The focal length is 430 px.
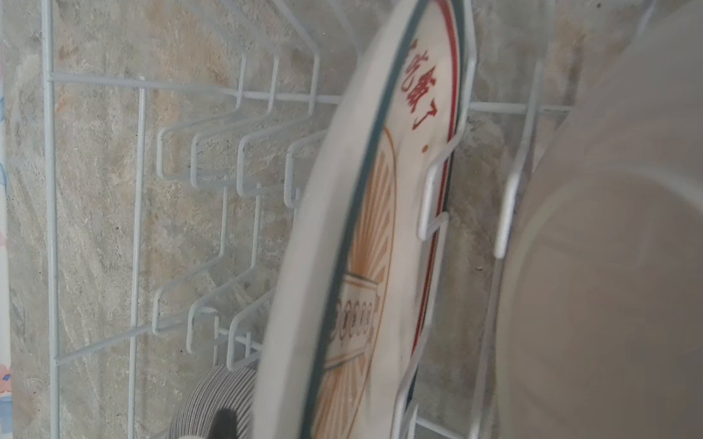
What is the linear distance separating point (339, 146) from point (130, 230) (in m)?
0.32

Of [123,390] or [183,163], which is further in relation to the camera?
[123,390]

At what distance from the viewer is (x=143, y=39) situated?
294mm

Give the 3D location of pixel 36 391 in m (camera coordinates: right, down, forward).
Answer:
(-0.346, 0.180, 0.421)

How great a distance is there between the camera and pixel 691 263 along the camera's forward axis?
0.11m

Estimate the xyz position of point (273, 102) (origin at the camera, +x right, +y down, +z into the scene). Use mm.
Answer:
(-50, -69, 262)

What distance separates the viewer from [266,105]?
0.27 meters

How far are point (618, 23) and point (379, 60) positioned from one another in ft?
0.55

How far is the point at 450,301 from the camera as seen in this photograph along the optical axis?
0.810ft

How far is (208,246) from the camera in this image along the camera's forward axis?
0.988ft

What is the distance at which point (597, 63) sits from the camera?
209 millimetres

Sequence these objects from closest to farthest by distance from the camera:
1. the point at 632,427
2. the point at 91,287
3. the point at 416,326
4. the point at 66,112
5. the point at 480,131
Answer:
1. the point at 632,427
2. the point at 416,326
3. the point at 480,131
4. the point at 66,112
5. the point at 91,287

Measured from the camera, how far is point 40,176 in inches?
14.38

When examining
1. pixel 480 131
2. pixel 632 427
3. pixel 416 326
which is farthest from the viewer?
pixel 480 131

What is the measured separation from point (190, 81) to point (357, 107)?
25.1cm

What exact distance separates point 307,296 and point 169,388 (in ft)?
1.09

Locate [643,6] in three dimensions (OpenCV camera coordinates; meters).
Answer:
(0.112, -0.081, 0.201)

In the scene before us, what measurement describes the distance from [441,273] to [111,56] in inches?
11.27

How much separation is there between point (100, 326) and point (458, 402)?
0.30m

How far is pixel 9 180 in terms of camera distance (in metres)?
0.39

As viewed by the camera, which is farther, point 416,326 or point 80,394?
point 80,394

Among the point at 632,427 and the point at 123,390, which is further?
the point at 123,390

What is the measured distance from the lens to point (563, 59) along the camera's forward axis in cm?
21.3
